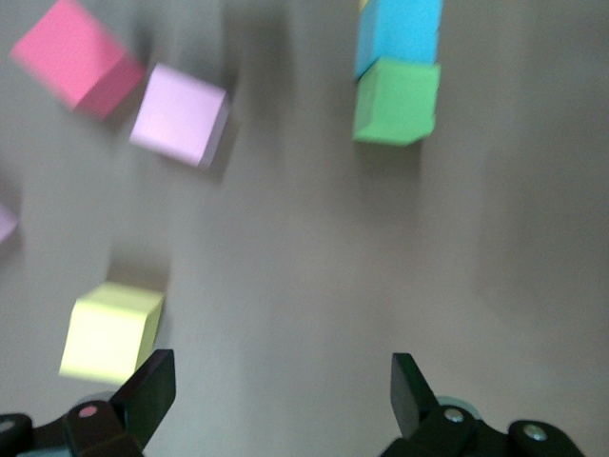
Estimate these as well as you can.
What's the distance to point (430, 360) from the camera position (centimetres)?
Somewhere near 42.9 centimetres.
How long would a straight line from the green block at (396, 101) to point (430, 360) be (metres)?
roughly 0.292 metres
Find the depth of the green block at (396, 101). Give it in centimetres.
32.8 centimetres or so.
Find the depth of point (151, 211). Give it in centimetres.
37.0 centimetres.
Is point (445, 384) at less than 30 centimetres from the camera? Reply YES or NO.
NO
